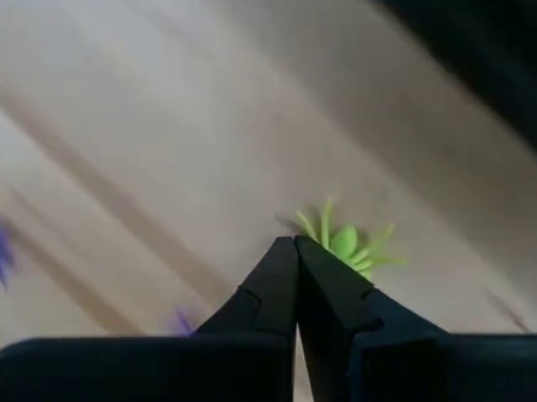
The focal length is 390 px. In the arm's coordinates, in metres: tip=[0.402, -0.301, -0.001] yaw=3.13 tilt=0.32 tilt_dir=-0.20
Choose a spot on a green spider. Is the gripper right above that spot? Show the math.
Green spider: at (360, 260)
Going straight down, the gripper lands at: (300, 252)
Offset right in the picture ~ 0.016 m
Offset up in the picture ~ 0.000 m
Picture right, in the arm's axes = (cos(yaw), sin(yaw)) = (cos(3.13), sin(3.13)) = (-1.000, 0.012)
Picture up, in the arm's axes = (-sin(yaw), cos(yaw)) = (-0.012, -1.000)
Move = offset right * picture right + offset up * picture up = 0.016 * (-1.000, 0.012) + 0.000 * (-0.012, -1.000) = (-0.016, 0.000) m
New position = tip + move = (0.402, -0.301) + (-0.016, 0.000) = (0.386, -0.301) m
Length of the move = sqrt((-0.016)**2 + 0.000**2) = 0.016 m
Lined up (within 0.02 m)? 0.016 < 0.02, so yes
